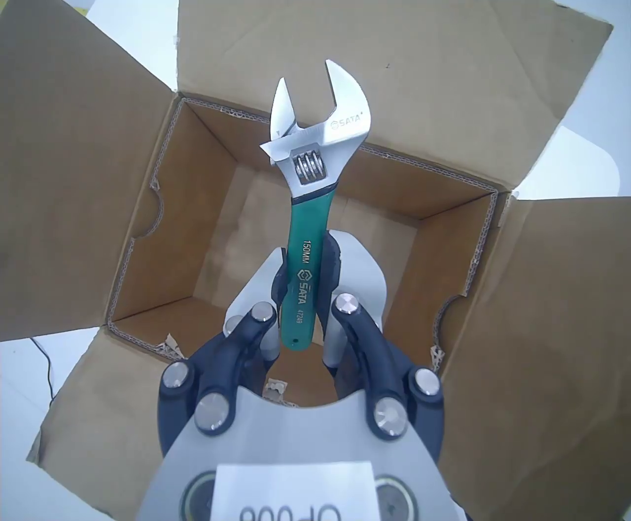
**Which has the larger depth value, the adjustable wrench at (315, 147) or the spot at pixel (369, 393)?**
Looks like the adjustable wrench at (315, 147).

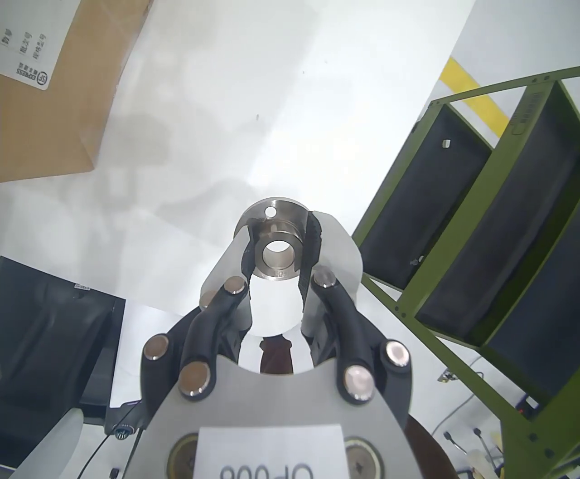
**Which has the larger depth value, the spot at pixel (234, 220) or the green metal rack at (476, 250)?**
Looks like the green metal rack at (476, 250).

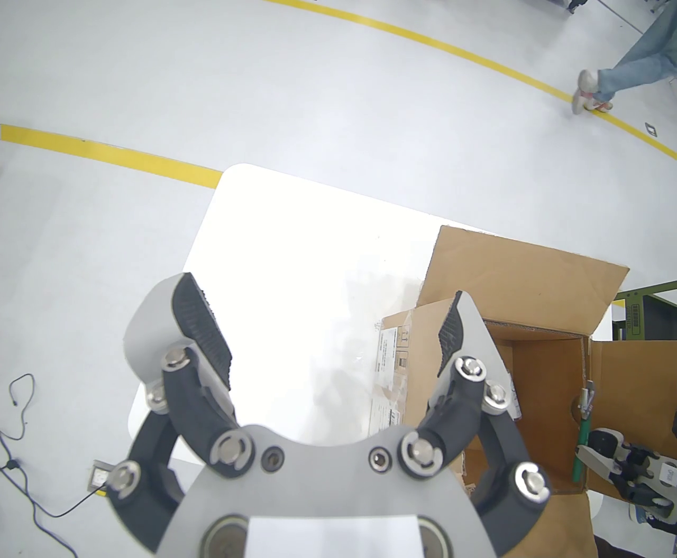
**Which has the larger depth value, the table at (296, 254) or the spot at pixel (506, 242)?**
Looks like the table at (296, 254).

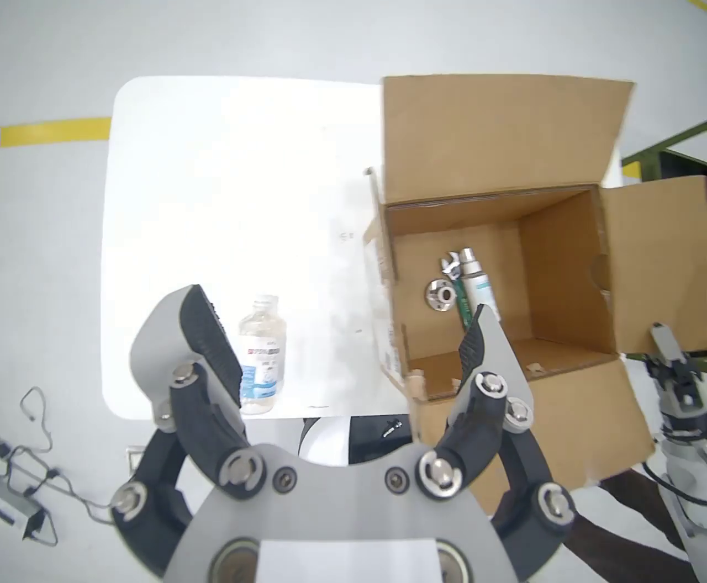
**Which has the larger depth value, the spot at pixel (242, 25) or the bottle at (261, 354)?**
Looks like the spot at pixel (242, 25).

